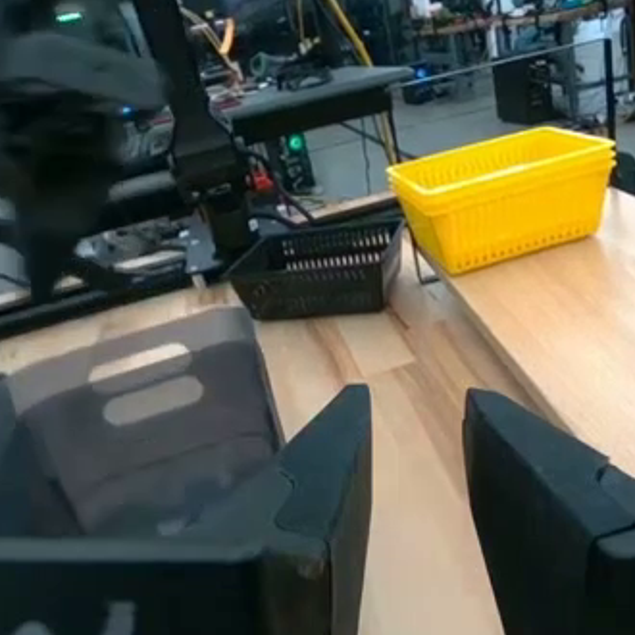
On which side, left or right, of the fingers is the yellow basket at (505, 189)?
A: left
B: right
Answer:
B
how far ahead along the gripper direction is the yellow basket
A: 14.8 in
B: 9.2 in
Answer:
A
